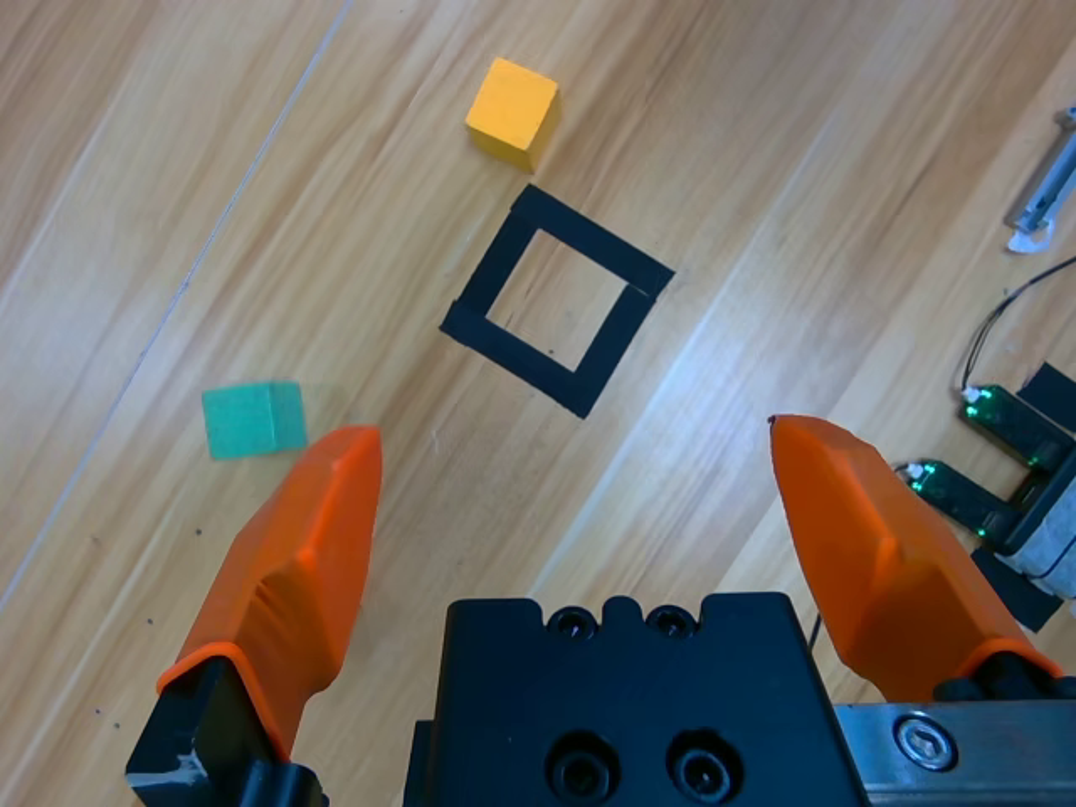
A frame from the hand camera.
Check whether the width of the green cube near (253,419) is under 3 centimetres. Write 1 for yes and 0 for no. 0
